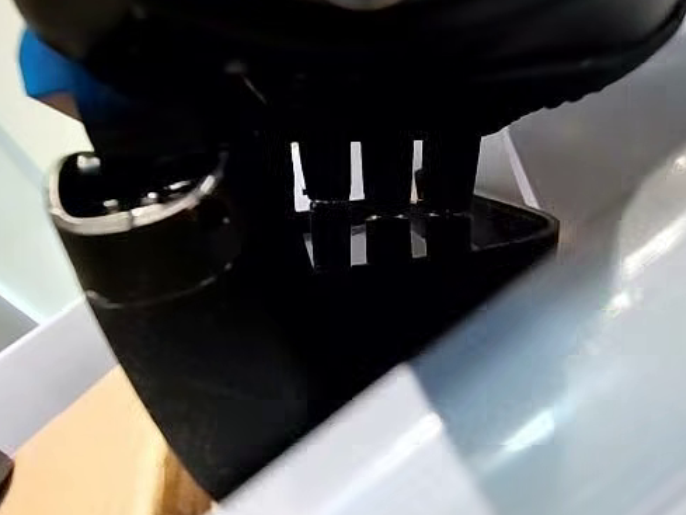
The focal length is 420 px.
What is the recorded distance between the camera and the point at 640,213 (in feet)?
0.277

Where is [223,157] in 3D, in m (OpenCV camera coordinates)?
(-0.018, -0.015, 0.063)

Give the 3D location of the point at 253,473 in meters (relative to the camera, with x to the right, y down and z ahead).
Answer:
(-0.017, 0.042, 0.082)

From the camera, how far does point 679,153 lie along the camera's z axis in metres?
0.092

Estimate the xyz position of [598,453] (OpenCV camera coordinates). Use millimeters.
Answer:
(47, 36, 77)

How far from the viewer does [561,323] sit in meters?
0.070

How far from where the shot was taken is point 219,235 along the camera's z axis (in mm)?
64

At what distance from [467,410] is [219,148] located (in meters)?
0.059

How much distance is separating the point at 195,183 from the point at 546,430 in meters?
0.070

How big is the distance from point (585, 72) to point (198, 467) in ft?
0.305

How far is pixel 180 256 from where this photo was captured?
0.063m

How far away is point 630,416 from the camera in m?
0.075

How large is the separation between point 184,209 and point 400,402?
0.156 feet

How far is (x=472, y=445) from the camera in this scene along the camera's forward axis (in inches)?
2.86

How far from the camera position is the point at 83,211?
62mm

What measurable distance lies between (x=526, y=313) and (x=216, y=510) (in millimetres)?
64

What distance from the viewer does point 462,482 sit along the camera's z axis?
7.2cm

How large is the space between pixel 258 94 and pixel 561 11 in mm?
40
